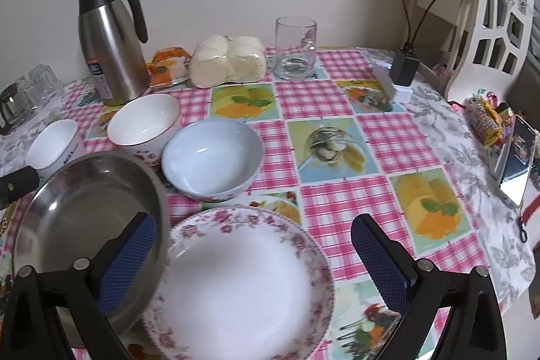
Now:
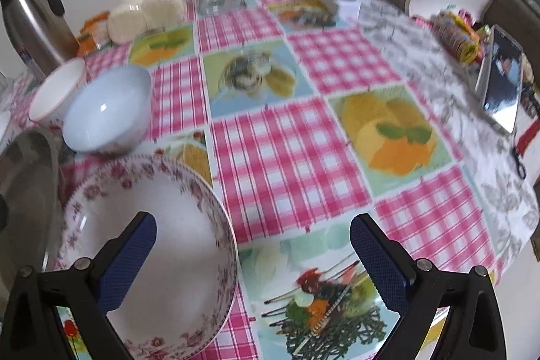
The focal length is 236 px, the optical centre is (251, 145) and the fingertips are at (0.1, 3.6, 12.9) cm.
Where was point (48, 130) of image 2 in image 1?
[140, 161]
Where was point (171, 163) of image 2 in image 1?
[279, 218]
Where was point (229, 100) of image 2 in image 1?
[314, 168]
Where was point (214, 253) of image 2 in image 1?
[308, 291]
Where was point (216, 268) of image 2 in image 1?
[308, 302]
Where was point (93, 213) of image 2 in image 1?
[186, 249]
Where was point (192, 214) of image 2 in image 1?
[289, 259]
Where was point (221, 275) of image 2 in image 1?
[314, 307]
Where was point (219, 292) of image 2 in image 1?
[312, 320]
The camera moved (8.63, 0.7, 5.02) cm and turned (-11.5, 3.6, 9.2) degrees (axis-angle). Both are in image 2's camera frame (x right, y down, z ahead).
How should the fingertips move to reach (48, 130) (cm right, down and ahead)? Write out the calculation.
Match in image 1: (140, 161)
Lens distortion: too large to triangulate
Depth ≈ 18.1 cm
Right of the camera ≈ -21.6 cm
Down from the camera ≈ -1.5 cm
From the fingertips = (right, down, depth) − fingertips = (-21.6, -1.5, 18.1) − (0.1, 3.6, 12.9) = (-21.7, -5.1, 5.2) cm
Would the fingertips close on that exact spot? no
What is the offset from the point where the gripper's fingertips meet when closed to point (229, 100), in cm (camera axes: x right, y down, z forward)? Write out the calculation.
Match in image 1: (314, 168)
Lens distortion: small
Without the rotation = (314, 168) rotated by (11.5, -3.6, -9.2) degrees = (298, 112)
Shift in x = 298 − 229 = 69 px
Pixels from centre = 298 − 251 = 47 px
Depth = (focal length × move right − pixels from centre × move ahead) ÷ shift = (236 × 8.63 − 47 × 5.02) ÷ 69 = (2036.68 − 235.94) ÷ 69 = 1800.74 ÷ 69 = 26.1 cm
Right of the camera = (x − centre x) × depth ÷ focal length = (229 − 251) × 26.1 ÷ 236 = -2.4 cm
Down from the camera = (y − centre y) × depth ÷ focal length = (100 − 145) × 26.1 ÷ 236 = -5.0 cm
From the fingertips = (right, down, depth) − fingertips = (-2.4, -5.0, 26.1) − (0.1, 3.6, 12.9) = (-2.5, -8.6, 13.2) cm
Would the fingertips close on that exact spot? no
